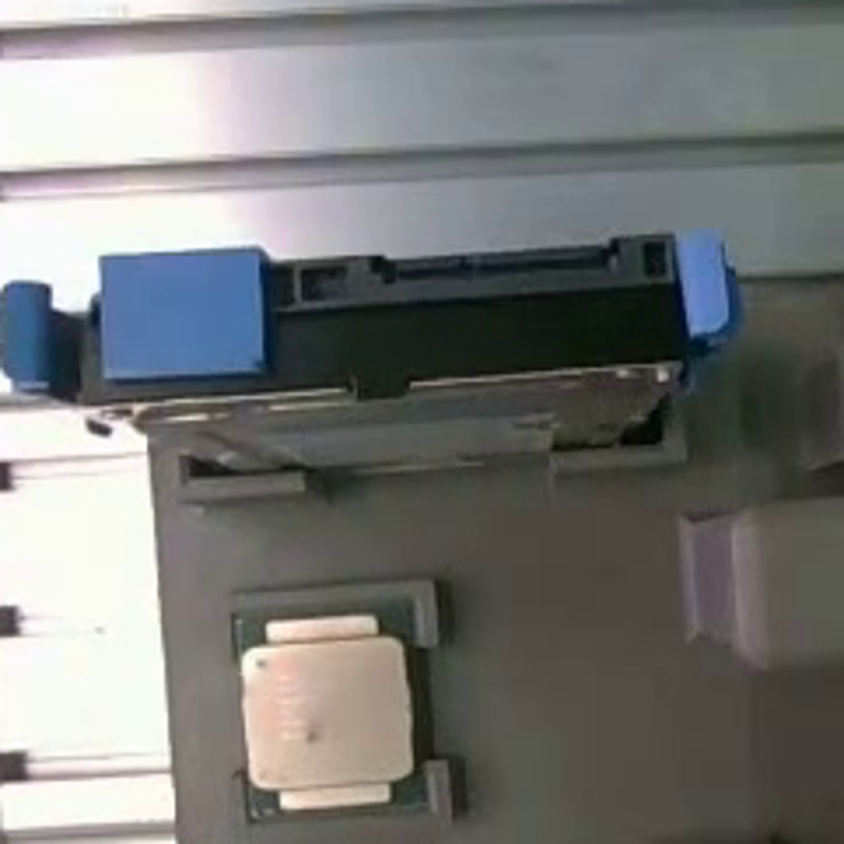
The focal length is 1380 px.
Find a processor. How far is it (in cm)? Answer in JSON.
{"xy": [320, 712], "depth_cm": 35.7}
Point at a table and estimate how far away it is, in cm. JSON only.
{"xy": [495, 22], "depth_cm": 38.6}
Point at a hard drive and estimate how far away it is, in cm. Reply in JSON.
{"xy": [376, 330], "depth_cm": 22.7}
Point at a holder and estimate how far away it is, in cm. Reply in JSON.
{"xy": [569, 719], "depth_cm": 37.2}
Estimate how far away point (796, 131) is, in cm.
38.7
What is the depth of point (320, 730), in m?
0.357
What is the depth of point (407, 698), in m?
0.358
